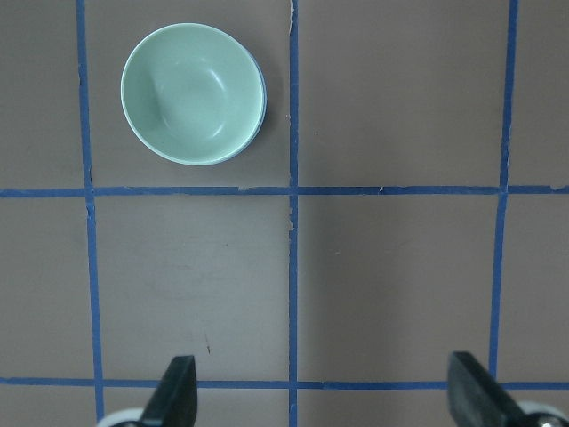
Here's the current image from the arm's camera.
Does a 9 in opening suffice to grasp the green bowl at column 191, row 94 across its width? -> Yes.
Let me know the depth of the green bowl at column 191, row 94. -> 18.2 in.
